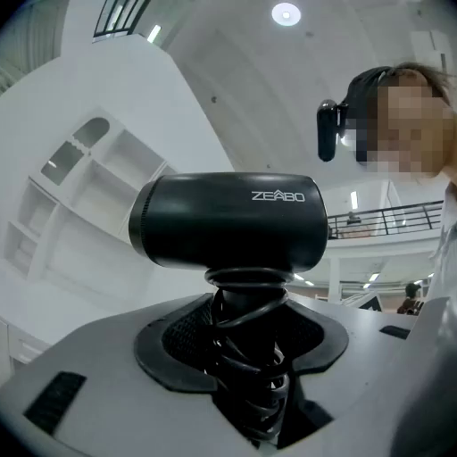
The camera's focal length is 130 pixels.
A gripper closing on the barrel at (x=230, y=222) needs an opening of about 0.069 m.
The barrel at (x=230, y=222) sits 0.083 m from the camera.
